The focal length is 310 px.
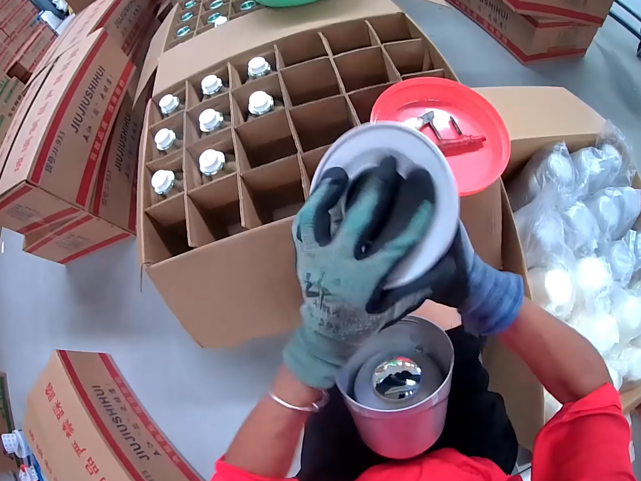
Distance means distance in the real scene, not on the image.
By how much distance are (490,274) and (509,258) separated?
1.276 feet

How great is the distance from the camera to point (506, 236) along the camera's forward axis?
20.77 inches

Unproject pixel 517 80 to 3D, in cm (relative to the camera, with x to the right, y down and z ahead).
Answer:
(87.2, -73.5, 105.7)

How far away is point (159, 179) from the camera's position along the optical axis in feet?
1.858

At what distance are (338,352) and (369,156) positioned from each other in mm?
159

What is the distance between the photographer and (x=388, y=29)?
0.611m

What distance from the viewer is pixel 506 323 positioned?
22.8 cm

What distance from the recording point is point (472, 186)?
17.50 inches

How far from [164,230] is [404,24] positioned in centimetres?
74.9

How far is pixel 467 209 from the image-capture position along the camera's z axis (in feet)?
1.622

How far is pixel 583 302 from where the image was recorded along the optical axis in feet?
1.647

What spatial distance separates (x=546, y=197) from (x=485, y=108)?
0.764 feet

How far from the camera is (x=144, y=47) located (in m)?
1.169

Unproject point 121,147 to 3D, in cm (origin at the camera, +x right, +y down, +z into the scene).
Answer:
(-79.3, -38.8, 102.7)

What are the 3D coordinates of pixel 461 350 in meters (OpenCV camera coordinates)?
(0.183, 0.140, 0.355)

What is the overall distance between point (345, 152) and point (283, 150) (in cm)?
38.1

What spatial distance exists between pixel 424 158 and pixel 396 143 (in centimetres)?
2.8

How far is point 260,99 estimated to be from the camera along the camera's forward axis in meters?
0.581
